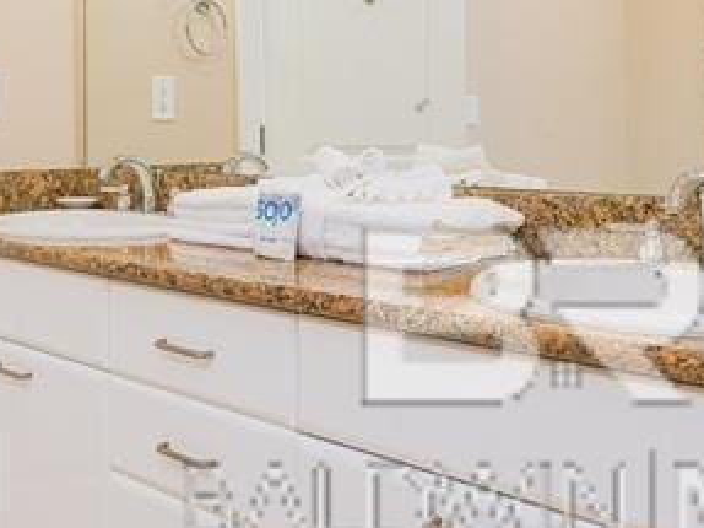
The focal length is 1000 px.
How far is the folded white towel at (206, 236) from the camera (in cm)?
163.3
